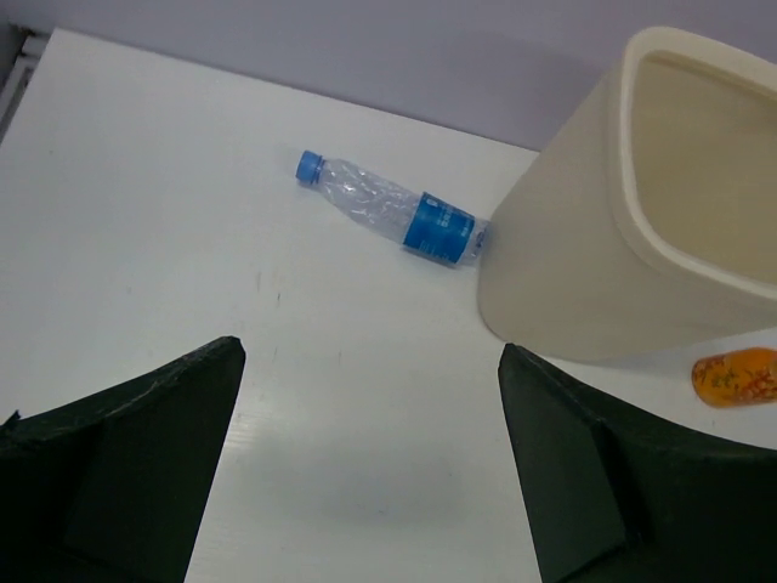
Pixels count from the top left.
Prompt: Where does the blue-capped bottle @ (425,224) sit laterally compared with the fingertips?
Response: 4.2 cm to the right

Prompt: What depth would a depth sensor at the camera report for the blue-capped bottle @ (425,224)?
Response: 50.2 cm

